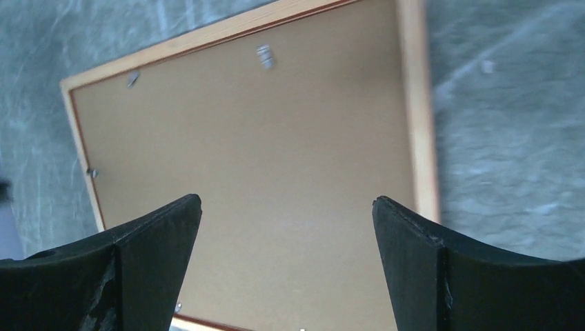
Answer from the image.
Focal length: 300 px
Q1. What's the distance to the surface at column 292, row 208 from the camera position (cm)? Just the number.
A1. 28.9

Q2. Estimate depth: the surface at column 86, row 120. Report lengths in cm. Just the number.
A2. 40.5

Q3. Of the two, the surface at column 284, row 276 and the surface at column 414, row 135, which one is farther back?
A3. surface at column 284, row 276

